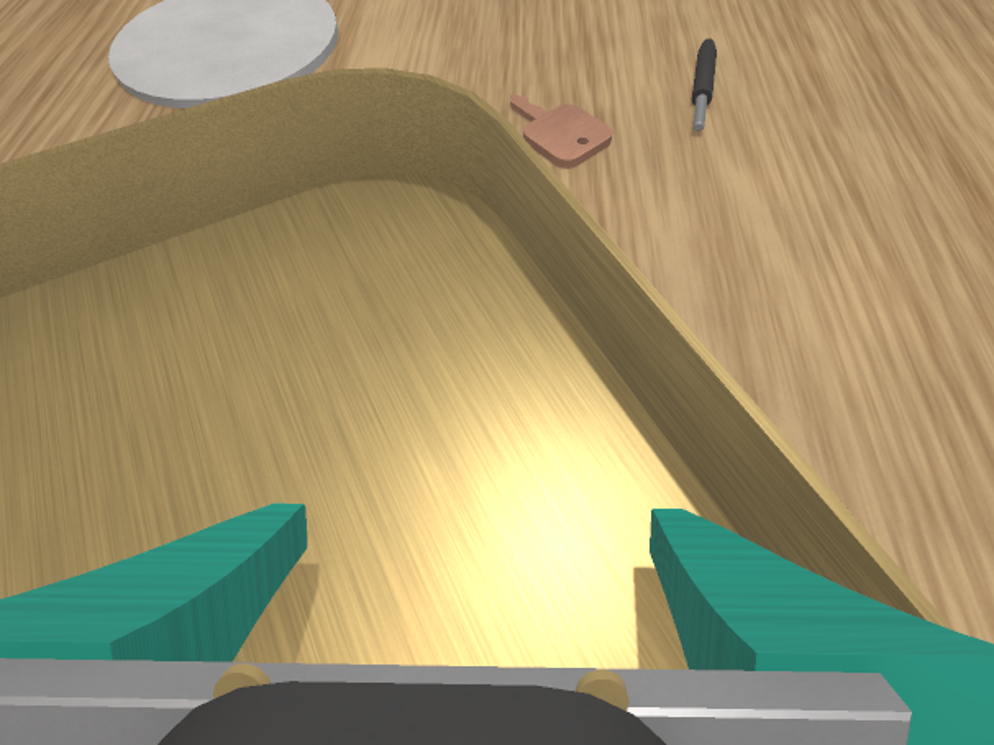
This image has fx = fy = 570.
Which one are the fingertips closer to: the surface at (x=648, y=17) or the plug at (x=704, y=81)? plug at (x=704, y=81)
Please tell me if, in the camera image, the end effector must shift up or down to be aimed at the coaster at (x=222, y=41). up
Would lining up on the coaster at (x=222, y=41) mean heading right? No.
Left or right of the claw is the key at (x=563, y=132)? right
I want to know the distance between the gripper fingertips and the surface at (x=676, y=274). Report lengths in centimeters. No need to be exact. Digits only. 10
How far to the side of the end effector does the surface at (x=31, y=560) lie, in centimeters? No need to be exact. left 10
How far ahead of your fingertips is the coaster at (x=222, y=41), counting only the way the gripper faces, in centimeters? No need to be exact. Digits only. 16
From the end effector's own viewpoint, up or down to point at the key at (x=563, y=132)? up
